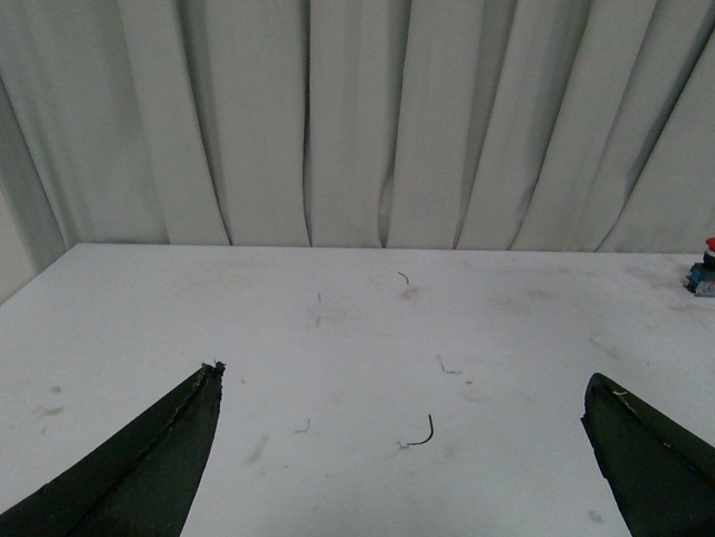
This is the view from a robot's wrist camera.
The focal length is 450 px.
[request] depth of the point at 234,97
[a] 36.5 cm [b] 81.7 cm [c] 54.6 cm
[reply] c
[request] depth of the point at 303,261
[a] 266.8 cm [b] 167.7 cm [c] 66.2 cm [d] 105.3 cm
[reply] c
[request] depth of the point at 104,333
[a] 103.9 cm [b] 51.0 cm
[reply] b
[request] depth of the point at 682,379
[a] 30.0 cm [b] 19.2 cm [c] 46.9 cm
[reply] c
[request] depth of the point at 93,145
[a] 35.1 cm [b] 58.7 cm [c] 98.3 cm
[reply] b
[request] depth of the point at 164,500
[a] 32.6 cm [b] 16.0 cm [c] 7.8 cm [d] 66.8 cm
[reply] c
